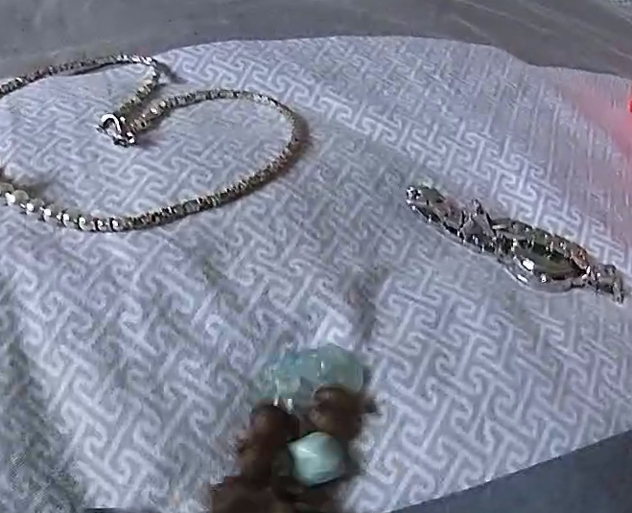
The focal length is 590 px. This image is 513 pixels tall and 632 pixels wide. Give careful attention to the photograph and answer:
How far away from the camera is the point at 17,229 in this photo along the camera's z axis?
137 millimetres

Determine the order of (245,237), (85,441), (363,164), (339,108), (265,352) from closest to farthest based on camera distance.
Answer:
(85,441) → (265,352) → (245,237) → (363,164) → (339,108)

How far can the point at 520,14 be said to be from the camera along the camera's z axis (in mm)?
337

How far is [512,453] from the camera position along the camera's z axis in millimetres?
119

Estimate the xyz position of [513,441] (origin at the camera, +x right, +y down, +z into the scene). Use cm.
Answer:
(4.5, 3.8, 12.1)

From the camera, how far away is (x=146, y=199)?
15.1 centimetres

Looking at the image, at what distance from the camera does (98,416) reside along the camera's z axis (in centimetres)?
10.7

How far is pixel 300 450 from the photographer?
0.110m

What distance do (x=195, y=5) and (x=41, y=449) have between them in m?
0.213

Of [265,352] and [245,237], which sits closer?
[265,352]

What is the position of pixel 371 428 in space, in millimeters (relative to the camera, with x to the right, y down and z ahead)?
(12, 35, 118)

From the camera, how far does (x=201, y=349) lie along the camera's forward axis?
0.402 ft

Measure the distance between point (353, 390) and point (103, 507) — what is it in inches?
2.23

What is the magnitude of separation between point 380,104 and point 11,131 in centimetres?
12.4

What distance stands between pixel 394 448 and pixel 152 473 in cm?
4.9

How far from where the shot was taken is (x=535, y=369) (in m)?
0.136

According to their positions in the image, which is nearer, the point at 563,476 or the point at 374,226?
the point at 563,476

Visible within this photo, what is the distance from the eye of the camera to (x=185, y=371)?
0.389 feet

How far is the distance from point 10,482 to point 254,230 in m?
0.084

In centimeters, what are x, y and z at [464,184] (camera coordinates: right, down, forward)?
(4.7, -2.4, 18.3)

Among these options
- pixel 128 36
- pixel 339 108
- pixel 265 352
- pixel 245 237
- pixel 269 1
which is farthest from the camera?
pixel 269 1

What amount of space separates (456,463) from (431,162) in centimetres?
10.3
